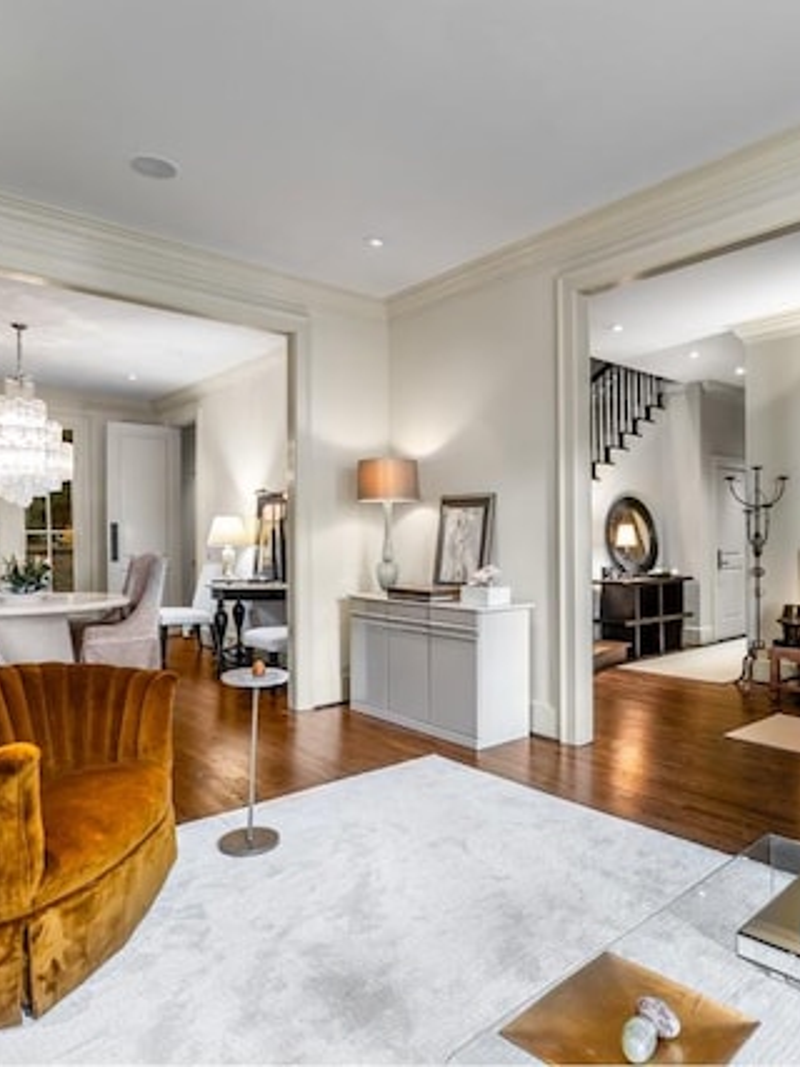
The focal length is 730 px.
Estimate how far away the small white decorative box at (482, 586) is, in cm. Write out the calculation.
Edge pixels: (460, 589), (511, 589)
Physical size: about 31.0 cm
Apparent size = 511 - 460 = 51 px
Distance from the camera = focal length * physical size / apparent size = 730 * 31.0 / 51 = 443.7 cm
